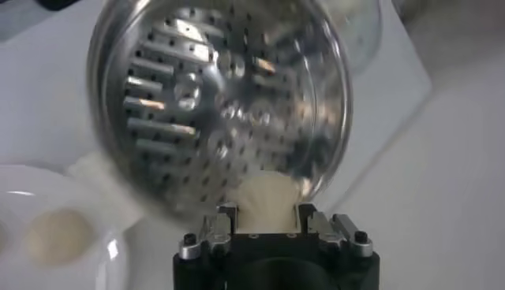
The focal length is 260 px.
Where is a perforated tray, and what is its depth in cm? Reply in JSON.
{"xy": [229, 110], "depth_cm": 35.6}
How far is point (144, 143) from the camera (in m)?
0.31
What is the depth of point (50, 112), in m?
0.38
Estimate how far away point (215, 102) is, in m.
0.35
